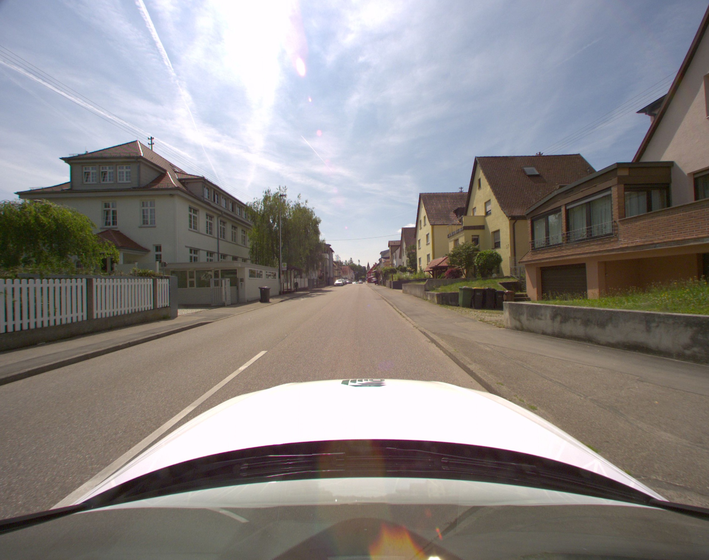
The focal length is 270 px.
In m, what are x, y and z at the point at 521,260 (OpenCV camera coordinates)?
(8.80, -0.96, 14.41)

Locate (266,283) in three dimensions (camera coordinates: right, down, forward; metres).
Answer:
(-7.89, 0.43, 22.48)

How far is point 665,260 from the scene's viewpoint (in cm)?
948

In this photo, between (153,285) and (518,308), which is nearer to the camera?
(518,308)

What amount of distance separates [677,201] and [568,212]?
301cm

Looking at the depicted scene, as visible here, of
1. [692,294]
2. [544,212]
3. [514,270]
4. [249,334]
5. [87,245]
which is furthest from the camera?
[514,270]

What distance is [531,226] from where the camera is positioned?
44.9 feet

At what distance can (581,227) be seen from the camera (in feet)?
35.5

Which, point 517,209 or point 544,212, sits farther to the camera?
point 517,209

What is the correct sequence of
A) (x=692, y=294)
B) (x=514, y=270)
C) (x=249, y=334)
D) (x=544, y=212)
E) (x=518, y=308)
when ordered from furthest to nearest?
1. (x=514, y=270)
2. (x=544, y=212)
3. (x=249, y=334)
4. (x=518, y=308)
5. (x=692, y=294)

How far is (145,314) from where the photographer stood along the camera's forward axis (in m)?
9.91

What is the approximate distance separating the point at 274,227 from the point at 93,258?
21196mm

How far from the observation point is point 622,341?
464 centimetres

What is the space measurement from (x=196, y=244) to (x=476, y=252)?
2309 cm

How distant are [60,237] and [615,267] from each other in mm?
19564

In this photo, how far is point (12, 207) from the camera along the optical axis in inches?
317

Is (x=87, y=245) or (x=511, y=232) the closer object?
(x=87, y=245)

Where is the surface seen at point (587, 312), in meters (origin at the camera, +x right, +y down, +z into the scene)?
(4.43, 0.64, 5.14)

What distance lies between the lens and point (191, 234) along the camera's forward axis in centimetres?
2176

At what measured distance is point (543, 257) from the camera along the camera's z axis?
12752mm

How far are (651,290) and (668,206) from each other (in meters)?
4.11

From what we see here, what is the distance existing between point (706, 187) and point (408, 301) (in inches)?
446

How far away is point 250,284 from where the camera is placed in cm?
1919
